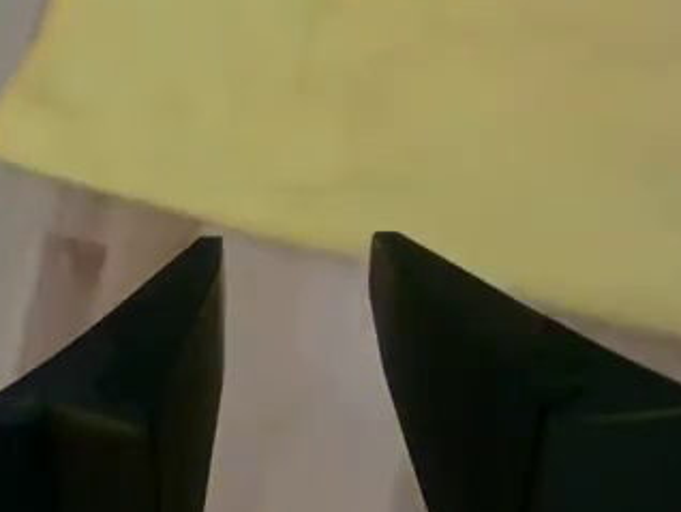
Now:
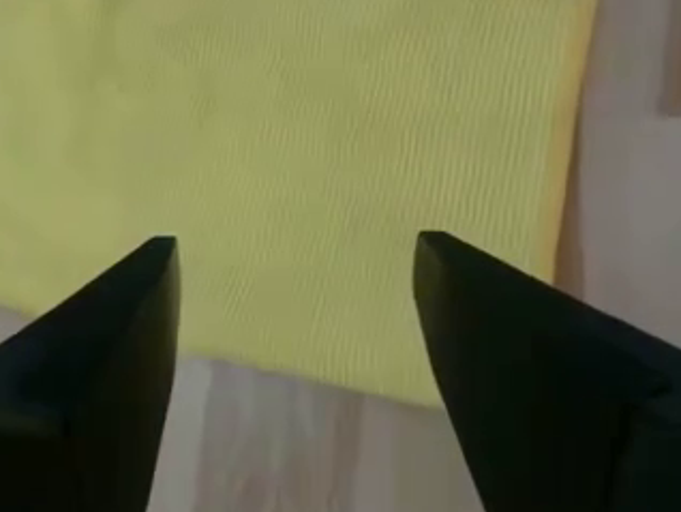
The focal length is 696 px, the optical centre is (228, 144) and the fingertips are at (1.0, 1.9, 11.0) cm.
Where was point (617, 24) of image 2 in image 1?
out of view
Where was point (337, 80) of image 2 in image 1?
[584, 7]
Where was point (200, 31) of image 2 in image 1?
out of view
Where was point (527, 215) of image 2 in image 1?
out of view
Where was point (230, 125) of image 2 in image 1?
[466, 55]
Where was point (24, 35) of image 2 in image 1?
out of view
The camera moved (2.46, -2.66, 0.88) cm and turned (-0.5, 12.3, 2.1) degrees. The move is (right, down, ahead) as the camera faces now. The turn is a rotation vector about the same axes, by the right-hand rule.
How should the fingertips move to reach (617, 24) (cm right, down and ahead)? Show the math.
Match in image 1: out of view, so can't triangulate
Estimated depth ≈ 19.6 cm
Right of the camera = (x - centre x) * depth / focal length = (617 - 228) * 19.6 / 696 = 11.0 cm
Down from the camera = (y - centre y) * depth / focal length = (24 - 144) * 19.6 / 696 = -3.4 cm
From the fingertips = (right, down, depth) - fingertips = (11.0, -3.4, 19.6) - (1.0, 1.9, 11.0) = (10.0, -5.3, 8.6) cm
Between the fingers? no
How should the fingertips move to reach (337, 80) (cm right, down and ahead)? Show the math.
Match in image 1: (584, 7)
Lens distortion: small
Corrected for the turn = (584, 7) rotated by (0.5, -12.3, -2.1) degrees = (407, 2)
Disparity in y = 2 - 80 = -78 px
Pixels from centre = 2 - 144 = -142 px
Depth = (focal length * move down - pixels from centre * move ahead) / disparity = (696 * (-2.66) - (-142) * 0.88) / (-78) = (-1851.36 - (-124.96)) / (-78) = -1726.4 / (-78) = 22.1 cm
Right of the camera = (x - centre x) * depth / focal length = (337 - 228) * 22.1 / 696 = 3.5 cm
Down from the camera = (y - centre y) * depth / focal length = (80 - 144) * 22.1 / 696 = -2.0 cm
From the fingertips = (right, down, depth) - fingertips = (3.5, -2.0, 22.1) - (1.0, 1.9, 11.0) = (2.5, -3.9, 11.1) cm
Between the fingers? no
